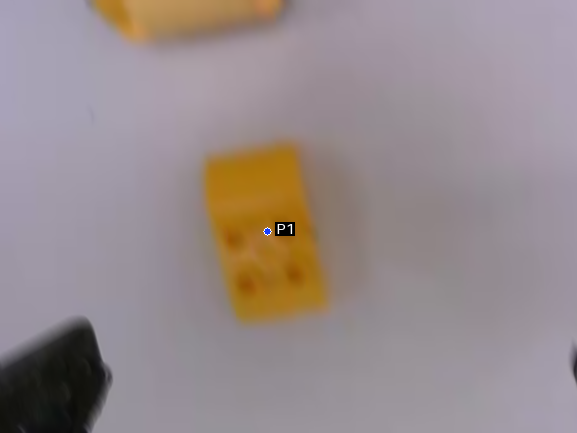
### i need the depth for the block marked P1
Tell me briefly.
The estimated depth of the block marked P1 from the camera is 15.2 cm.

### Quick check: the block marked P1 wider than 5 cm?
No.

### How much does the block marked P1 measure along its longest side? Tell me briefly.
The longest side of the block marked P1 is approximately 5.6 cm.

